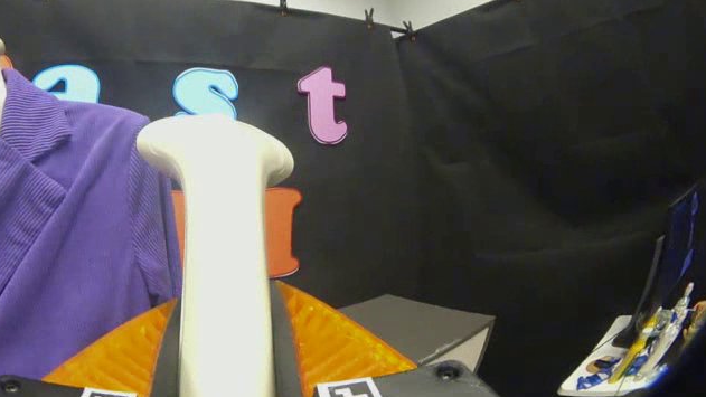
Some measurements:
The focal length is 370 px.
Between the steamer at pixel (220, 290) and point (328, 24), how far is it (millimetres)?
Close to 1302 mm.
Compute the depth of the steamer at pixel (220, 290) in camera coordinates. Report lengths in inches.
About 4.5 in.
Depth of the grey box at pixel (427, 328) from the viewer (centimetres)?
69.7 cm or so.
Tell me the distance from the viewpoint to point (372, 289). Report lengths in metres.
I'd estimate 1.223 m.
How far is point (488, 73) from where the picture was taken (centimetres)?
Approximately 119.6 cm.
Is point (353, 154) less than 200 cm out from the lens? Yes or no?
Yes
